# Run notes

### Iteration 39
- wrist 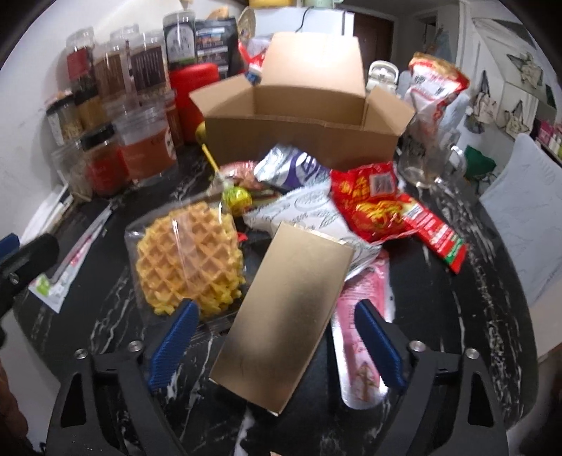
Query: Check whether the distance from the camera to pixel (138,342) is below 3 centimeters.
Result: no
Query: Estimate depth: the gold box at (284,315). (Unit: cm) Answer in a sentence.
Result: The z-distance from the camera to the gold box at (284,315) is 10.3 centimeters.
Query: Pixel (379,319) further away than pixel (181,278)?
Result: no
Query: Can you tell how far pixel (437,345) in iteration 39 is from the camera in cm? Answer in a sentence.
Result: Pixel (437,345) in iteration 39 appears at a camera distance of 13.0 centimeters.
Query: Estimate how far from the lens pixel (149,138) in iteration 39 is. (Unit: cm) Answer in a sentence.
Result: In camera coordinates, pixel (149,138) in iteration 39 has a depth of 22.7 centimeters.

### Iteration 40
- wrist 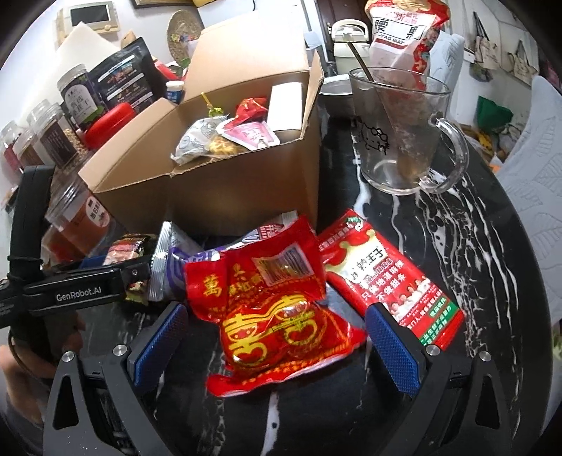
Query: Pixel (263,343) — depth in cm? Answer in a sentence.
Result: Seen from the camera, pixel (263,343) lies at a depth of 10.5 centimeters.
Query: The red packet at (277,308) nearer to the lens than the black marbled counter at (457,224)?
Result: yes
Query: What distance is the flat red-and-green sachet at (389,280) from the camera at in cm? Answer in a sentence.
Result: The flat red-and-green sachet at (389,280) has a depth from the camera of 13.1 centimeters.
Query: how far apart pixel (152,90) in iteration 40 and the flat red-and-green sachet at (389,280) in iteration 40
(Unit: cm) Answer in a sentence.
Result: The real-world distance between pixel (152,90) in iteration 40 and the flat red-and-green sachet at (389,280) in iteration 40 is approximately 48.3 centimeters.
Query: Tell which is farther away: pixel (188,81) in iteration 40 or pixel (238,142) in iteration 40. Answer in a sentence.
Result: Of pixel (188,81) in iteration 40 and pixel (238,142) in iteration 40, the camera is farther from pixel (188,81) in iteration 40.
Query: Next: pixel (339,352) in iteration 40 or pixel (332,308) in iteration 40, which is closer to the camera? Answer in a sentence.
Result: Comparing how far pixel (339,352) in iteration 40 and pixel (332,308) in iteration 40 are from the camera, the nearer is pixel (339,352) in iteration 40.
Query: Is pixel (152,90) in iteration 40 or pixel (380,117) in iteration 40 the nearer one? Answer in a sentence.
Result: In the comparison between pixel (152,90) in iteration 40 and pixel (380,117) in iteration 40, the closer to the camera is pixel (380,117) in iteration 40.
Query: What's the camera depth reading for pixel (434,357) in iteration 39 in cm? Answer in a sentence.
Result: The estimated depth of pixel (434,357) in iteration 39 from the camera is 5.6 centimeters.
